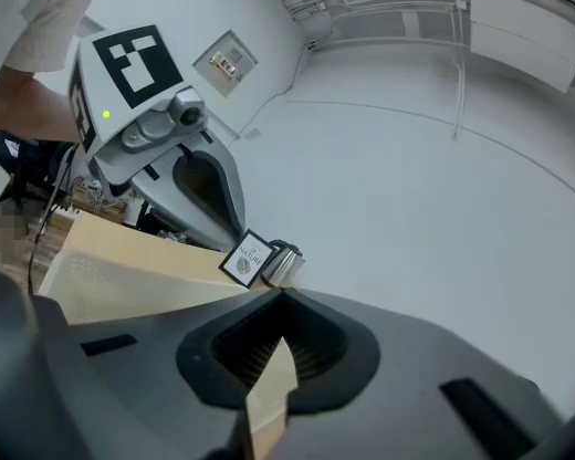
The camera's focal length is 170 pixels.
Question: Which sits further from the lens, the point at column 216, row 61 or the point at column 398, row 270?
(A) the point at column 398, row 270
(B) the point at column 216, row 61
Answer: B

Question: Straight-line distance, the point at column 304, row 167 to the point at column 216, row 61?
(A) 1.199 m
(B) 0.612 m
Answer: A

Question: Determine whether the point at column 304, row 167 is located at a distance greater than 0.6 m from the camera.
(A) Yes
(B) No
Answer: A

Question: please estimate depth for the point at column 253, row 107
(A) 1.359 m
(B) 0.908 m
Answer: A

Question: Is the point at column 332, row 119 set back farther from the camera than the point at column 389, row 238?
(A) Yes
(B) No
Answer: A

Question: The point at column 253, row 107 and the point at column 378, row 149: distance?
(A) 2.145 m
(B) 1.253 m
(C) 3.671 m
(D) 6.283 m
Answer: B

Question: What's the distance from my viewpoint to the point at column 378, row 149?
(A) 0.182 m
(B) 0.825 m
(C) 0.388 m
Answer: B

